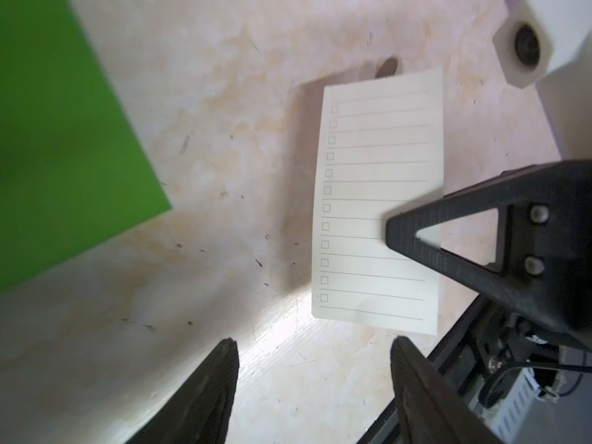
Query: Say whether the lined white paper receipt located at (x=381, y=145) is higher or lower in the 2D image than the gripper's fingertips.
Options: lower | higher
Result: higher
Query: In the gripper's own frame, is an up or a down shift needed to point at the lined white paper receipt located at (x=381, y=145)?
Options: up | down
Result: up
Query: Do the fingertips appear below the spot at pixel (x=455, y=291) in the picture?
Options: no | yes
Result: yes
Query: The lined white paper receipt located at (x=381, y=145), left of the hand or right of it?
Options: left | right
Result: right
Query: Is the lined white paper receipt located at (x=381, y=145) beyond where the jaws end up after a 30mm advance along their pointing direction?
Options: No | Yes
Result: Yes
